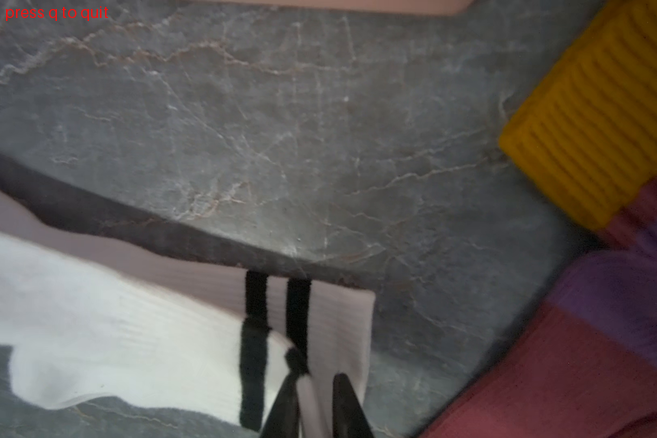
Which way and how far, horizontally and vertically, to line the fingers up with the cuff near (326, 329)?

Right: 0.5 cm and up: 0.6 cm

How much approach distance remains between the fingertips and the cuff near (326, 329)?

~2.2 cm

